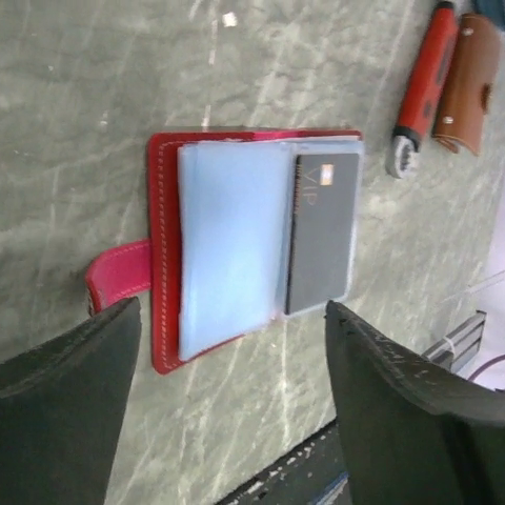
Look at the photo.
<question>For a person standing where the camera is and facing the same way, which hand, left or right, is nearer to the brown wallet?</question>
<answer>Right</answer>
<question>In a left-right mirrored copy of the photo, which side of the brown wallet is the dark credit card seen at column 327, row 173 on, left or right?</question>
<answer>Right</answer>
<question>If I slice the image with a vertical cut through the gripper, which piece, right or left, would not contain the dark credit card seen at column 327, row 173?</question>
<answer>Left</answer>
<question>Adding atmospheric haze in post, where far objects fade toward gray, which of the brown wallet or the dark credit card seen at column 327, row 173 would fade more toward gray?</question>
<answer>The brown wallet</answer>
